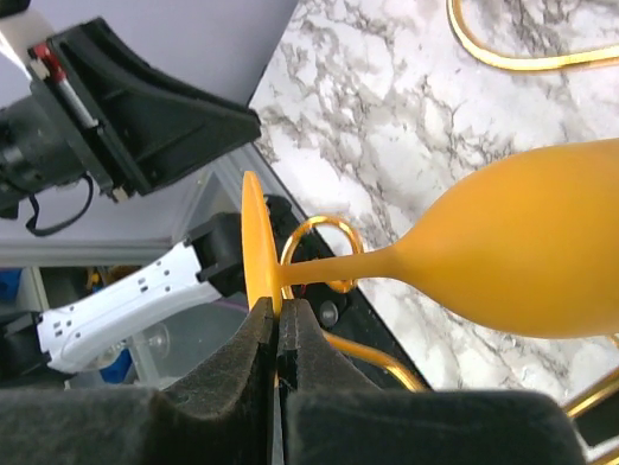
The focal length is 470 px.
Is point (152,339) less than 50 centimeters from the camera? nope
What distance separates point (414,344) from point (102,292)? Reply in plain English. As the crow flies, point (414,344) to point (102,292) is 34.3 centimeters.
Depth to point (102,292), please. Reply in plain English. The range from the camera to point (102,292) is 51.0 centimeters.
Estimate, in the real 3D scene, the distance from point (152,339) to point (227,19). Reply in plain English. distance from point (152,339) to point (227,19) is roughly 60.9 centimeters
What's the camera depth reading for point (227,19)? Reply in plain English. The image puts point (227,19) at a depth of 64.2 centimeters.
